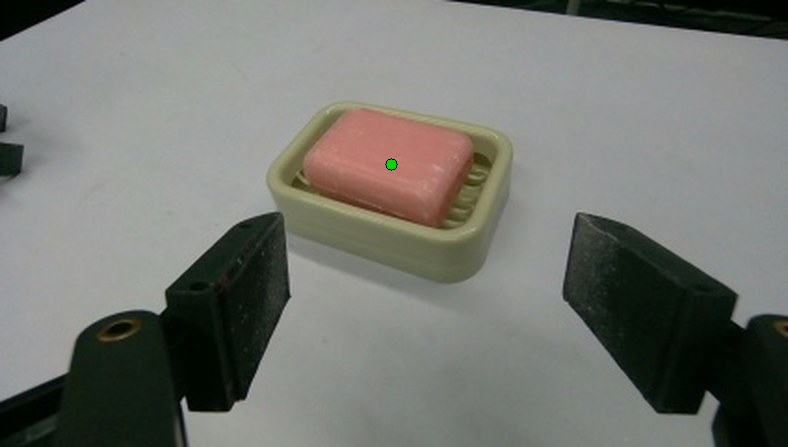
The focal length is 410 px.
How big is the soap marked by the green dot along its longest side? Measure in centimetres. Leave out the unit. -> 7.8
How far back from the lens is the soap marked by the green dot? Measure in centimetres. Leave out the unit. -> 19.7
